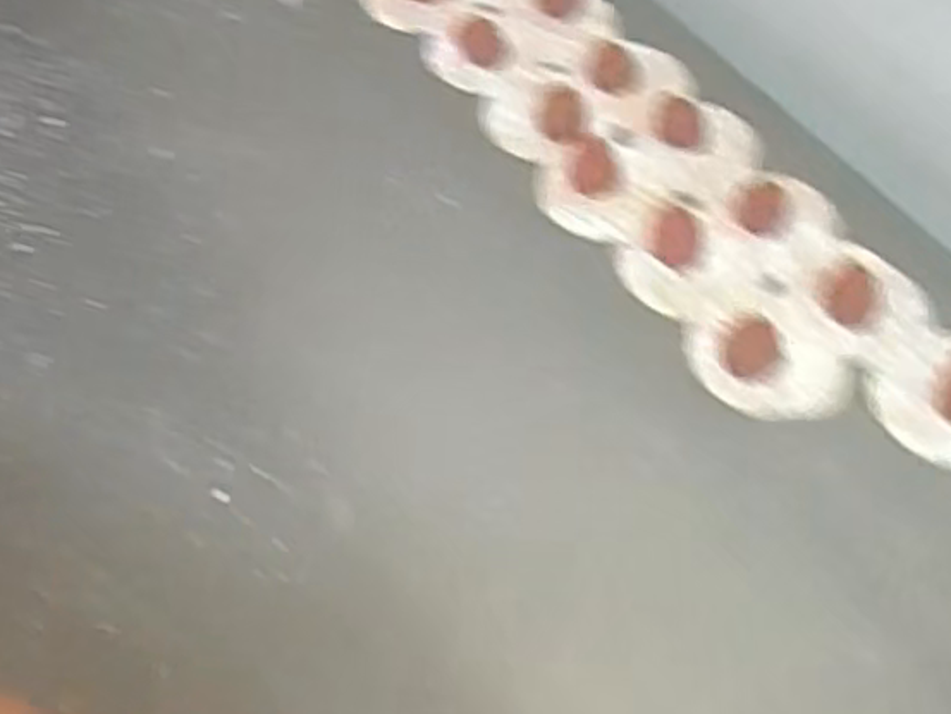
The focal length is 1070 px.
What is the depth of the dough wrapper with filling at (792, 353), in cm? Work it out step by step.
Edge pixels: (685, 360), (848, 360)
Physical span ≈ 9.2 cm
Span in pixels = 848 - 685 = 163 px
Depth = focal length · physical span / span in pixels = 1070 · 9.2 / 163 = 60.4 cm
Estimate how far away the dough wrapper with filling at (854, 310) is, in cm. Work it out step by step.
Edge pixels: (822, 247), (917, 332)
Physical span ≈ 7.5 cm
Span in pixels = √((917 - 822)² + (332 - 247)²) = 127 px
Depth = focal length · physical span / span in pixels = 1070 · 7.5 / 127 = 63.2 cm
